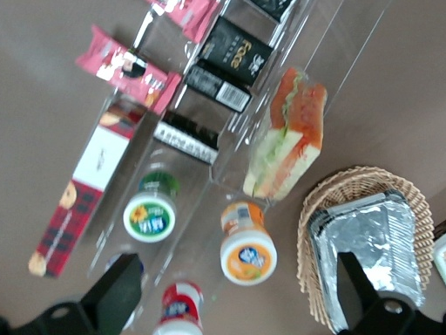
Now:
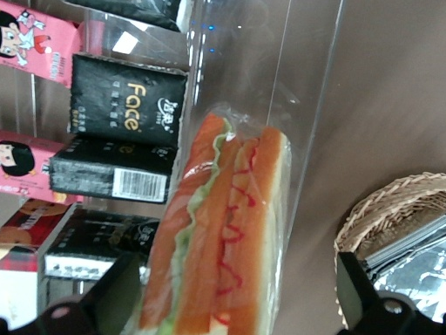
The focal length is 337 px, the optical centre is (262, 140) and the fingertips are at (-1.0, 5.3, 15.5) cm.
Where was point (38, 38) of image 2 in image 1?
out of view
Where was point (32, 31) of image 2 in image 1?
out of view
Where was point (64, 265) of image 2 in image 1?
[167, 132]
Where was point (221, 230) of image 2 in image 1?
[300, 112]
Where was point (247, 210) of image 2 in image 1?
[312, 108]
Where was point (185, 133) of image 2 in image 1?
[262, 79]
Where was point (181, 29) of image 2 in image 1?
[281, 22]
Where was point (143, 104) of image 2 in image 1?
[246, 54]
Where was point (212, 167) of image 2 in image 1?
[293, 89]
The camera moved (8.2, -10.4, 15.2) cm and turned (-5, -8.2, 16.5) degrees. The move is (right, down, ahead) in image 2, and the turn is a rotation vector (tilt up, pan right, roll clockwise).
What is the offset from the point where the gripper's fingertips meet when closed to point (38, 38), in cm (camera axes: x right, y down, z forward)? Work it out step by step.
Same point in image 1: out of view, so can't triangulate
Estimated depth ≈ 24.9 cm
Right of the camera ≈ -16.8 cm
Down from the camera ≈ -7.6 cm
Offset = (right, down, depth) - fingertips = (-16.8, -7.6, 24.9) - (-1.0, 5.3, 15.5) = (-15.8, -12.9, 9.4) cm
If I closed now, would that point be between the fingertips? no
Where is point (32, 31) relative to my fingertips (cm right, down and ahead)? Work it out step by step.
Same point in image 1: out of view, so can't triangulate
Estimated depth ≈ 24.7 cm
Right of the camera ≈ -17.1 cm
Down from the camera ≈ -8.0 cm
Offset = (right, down, depth) - fingertips = (-17.1, -8.0, 24.7) - (-1.0, 5.3, 15.5) = (-16.1, -13.3, 9.2) cm
If I closed now, would that point be between the fingertips? no
